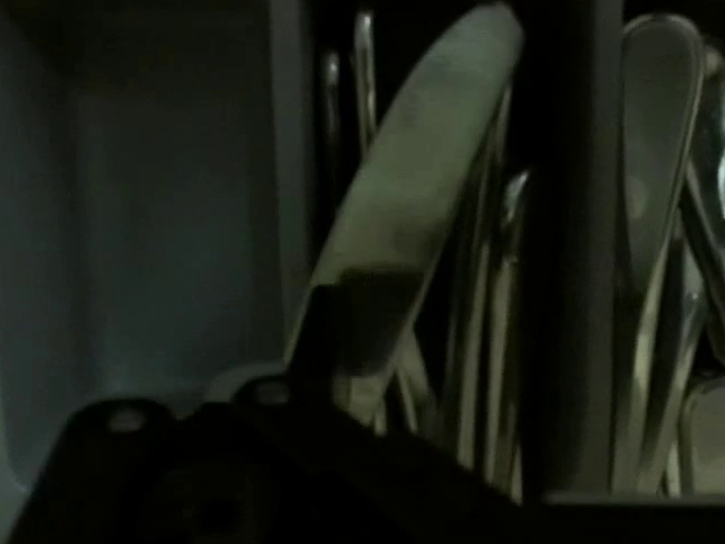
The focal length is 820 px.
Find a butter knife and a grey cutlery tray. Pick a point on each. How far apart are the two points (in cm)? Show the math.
Butter knife: pixel (423, 145), depth ≈ 15.5 cm
Grey cutlery tray: pixel (122, 180), depth ≈ 20.6 cm
Difference in the image plane ≈ 7.5 cm
Depth difference = 20.6 − 15.5 = 5.1 cm
Straight-line distance = √(difference in the image plane² + depth difference²) = √(7.5² + 5.1²) = 9.1 cm
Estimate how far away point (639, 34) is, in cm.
18.6
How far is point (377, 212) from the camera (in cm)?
15.0
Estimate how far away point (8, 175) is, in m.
0.175
